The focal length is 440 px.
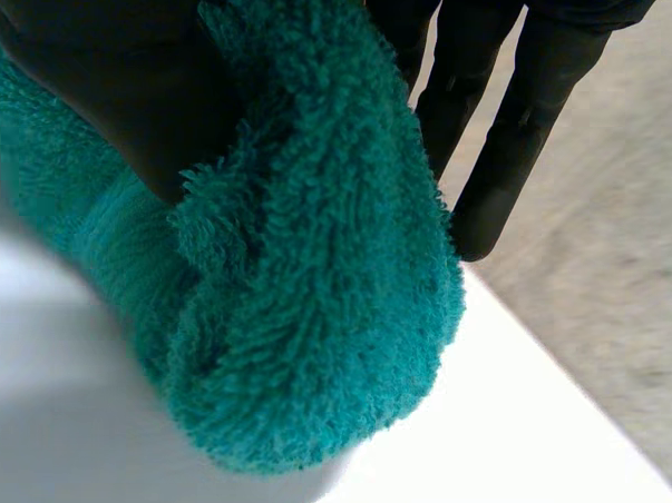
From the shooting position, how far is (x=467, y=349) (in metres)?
0.337

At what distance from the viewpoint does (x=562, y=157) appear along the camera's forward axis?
0.593 metres

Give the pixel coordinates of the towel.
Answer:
[319,297]

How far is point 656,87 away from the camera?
54.1 centimetres

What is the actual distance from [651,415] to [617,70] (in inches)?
17.03

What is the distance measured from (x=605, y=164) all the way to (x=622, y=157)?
0.020m

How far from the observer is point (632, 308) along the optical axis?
0.530 m

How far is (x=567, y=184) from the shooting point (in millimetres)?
586

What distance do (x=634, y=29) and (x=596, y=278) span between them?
32.7 centimetres

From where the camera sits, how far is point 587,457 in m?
0.345

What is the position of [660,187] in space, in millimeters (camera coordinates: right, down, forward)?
(394, -78, 527)

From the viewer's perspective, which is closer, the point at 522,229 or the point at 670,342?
the point at 670,342

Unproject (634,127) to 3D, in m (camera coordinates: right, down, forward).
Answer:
(0.378, -0.157, 0.549)

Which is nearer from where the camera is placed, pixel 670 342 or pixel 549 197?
pixel 670 342

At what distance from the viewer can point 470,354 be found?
0.332 m

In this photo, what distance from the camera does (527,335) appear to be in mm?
568

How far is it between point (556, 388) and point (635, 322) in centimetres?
16.7
